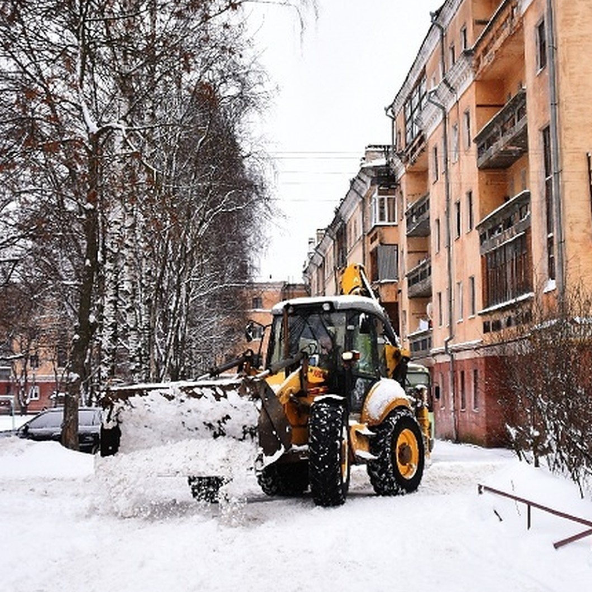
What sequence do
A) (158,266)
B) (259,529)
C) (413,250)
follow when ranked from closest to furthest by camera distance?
(259,529) < (158,266) < (413,250)

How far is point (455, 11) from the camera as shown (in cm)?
3512

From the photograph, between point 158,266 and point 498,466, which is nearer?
point 498,466

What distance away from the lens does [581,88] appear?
2425cm

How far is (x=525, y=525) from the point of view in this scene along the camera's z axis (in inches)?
362

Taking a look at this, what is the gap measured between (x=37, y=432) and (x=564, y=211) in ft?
52.8

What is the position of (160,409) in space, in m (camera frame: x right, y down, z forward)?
(-1.66, 1.40, 11.78)

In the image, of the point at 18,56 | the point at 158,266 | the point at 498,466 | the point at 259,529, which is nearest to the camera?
the point at 259,529

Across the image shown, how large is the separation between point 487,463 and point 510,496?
11756mm

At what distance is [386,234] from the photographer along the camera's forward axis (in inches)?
1861

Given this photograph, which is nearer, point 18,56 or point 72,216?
point 18,56

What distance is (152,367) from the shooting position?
24.3 meters

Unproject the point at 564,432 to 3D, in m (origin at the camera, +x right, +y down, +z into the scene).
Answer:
(2.90, 1.47, 10.26)

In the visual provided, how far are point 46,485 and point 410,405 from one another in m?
5.79

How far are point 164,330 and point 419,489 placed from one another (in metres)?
14.9

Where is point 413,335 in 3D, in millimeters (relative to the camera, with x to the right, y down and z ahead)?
(5258, 1745, 42601)

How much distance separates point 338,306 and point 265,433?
326 centimetres

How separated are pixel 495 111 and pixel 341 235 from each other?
31386 mm

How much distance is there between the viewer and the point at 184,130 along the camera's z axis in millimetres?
22691

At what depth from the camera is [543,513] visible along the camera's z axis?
31.1 ft

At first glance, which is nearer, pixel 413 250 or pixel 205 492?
pixel 205 492

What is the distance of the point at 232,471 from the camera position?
11.4 m

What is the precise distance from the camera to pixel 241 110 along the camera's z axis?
82.8 feet
